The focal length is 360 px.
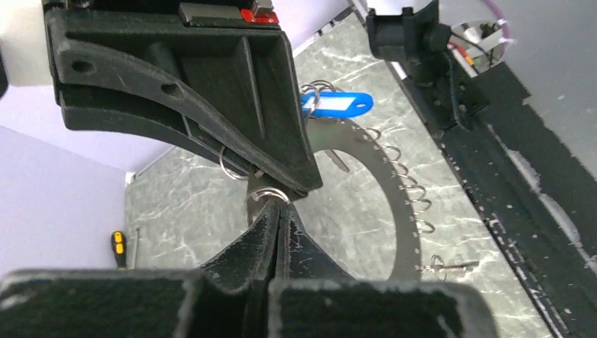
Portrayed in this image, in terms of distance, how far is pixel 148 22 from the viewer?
0.145 m

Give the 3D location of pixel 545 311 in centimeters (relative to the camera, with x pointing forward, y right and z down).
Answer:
(36.7, 25.5, 14.7)

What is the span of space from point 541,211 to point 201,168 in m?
0.613

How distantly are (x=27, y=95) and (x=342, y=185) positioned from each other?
654 millimetres

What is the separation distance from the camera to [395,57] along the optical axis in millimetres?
454

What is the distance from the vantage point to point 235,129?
16.0 centimetres

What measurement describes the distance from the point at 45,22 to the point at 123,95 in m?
0.040

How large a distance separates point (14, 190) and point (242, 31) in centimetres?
76.4

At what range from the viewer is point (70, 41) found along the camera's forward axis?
0.125m

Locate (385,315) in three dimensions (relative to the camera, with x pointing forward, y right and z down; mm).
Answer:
(32, 8, 13)

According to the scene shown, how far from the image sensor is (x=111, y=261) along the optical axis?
79.6 centimetres

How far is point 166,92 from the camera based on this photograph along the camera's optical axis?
14.9cm

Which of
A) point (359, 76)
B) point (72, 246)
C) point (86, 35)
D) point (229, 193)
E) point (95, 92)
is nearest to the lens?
point (86, 35)

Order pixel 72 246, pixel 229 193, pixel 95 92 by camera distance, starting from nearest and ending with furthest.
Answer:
pixel 95 92, pixel 229 193, pixel 72 246

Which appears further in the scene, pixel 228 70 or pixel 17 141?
pixel 17 141

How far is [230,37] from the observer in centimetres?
16.3

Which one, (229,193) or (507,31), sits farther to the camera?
(229,193)

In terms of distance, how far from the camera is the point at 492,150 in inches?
17.71

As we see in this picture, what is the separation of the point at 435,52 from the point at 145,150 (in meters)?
0.742

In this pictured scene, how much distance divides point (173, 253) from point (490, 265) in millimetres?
574

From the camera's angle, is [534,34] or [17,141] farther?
[17,141]

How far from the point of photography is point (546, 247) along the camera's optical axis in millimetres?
385

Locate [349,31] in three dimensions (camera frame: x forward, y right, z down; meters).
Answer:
(0.673, 0.096, -0.258)
